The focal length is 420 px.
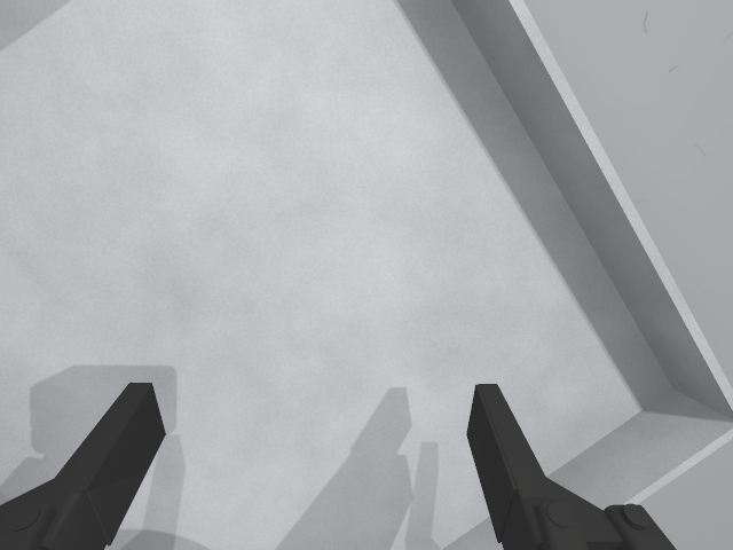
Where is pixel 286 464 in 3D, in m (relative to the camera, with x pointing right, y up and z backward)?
(-0.031, -0.073, -0.163)

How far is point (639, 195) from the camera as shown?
0.16 m

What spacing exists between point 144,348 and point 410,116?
0.12 metres

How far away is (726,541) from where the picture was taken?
194 mm

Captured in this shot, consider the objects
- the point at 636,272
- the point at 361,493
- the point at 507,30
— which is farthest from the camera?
the point at 361,493

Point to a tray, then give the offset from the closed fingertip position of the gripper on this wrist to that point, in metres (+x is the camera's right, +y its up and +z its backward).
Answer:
(326, 269), offset (0.000, 0.040, -0.030)

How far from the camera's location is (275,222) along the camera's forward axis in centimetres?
14.8

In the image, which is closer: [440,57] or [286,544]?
[440,57]

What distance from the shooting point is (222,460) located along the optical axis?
0.16 m

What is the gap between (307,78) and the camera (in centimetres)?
14.1

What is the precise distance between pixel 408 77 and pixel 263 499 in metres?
0.16

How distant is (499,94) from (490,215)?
4.2 centimetres

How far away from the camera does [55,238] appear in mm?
141

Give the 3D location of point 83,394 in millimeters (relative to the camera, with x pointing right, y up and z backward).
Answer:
(-100, -42, -151)

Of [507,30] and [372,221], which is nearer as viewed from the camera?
[507,30]

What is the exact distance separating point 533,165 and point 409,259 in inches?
2.20

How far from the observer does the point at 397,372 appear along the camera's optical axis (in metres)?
0.16

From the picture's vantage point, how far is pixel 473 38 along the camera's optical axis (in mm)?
144
